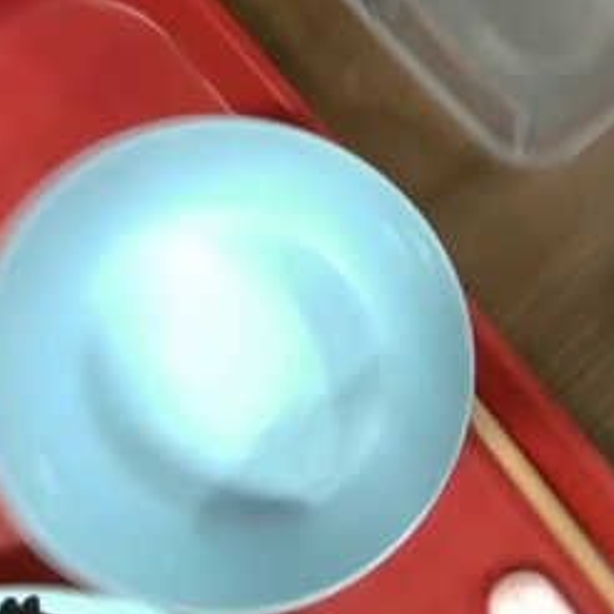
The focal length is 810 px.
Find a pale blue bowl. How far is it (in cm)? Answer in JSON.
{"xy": [215, 380], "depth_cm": 23.0}
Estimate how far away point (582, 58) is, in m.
0.25
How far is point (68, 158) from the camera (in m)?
0.23
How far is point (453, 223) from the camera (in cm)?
24.7
